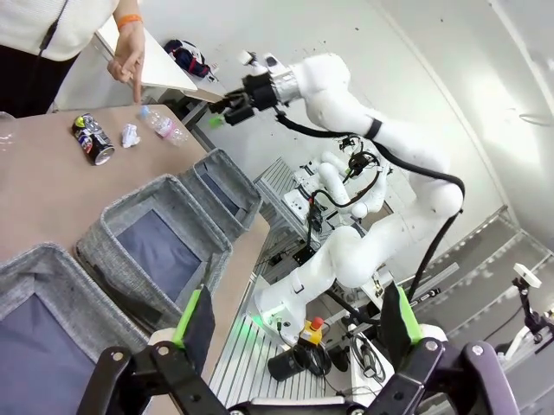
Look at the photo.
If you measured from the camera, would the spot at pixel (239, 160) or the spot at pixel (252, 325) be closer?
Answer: The spot at pixel (252, 325), by the look of it.
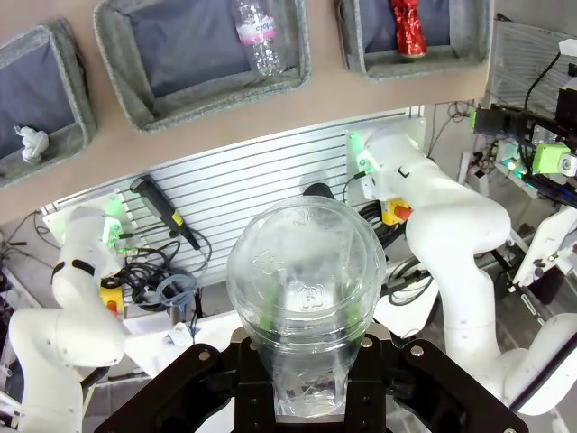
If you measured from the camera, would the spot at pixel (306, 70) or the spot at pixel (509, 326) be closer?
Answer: The spot at pixel (306, 70), by the look of it.
